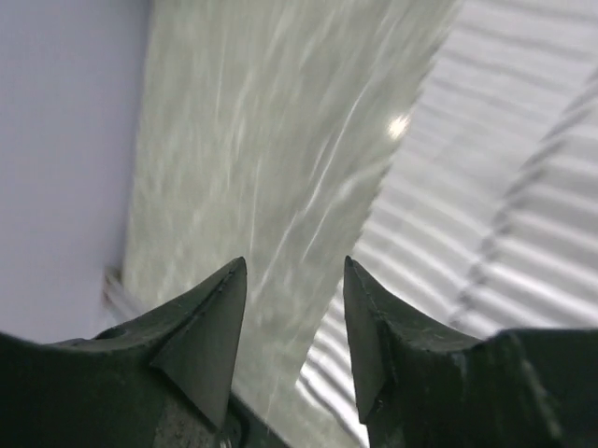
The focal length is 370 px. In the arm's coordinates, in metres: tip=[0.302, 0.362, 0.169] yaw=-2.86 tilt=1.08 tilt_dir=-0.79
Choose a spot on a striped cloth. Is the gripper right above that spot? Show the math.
Striped cloth: at (478, 233)
Where the gripper would land: (442, 249)
Offset right in the picture ≈ 0.024 m
Offset up in the picture ≈ 0.012 m
Picture right, in the arm's axes = (cos(yaw), sin(yaw)) = (cos(-2.86), sin(-2.86)) = (-0.961, -0.278)
Picture up, in the arm's axes = (-sin(yaw), cos(yaw)) = (0.278, -0.961)
Move = offset right × picture right + offset up × picture up = 0.024 × (-0.961, -0.278) + 0.012 × (0.278, -0.961) = (-0.020, -0.018) m
Target = tip + move = (0.302, 0.362) + (-0.020, -0.018) = (0.282, 0.344) m
Distance to move = √((-0.020)² + (-0.018)²) = 0.027 m
Lined up (within 0.02 m)? 0.027 ≥ 0.02, so no
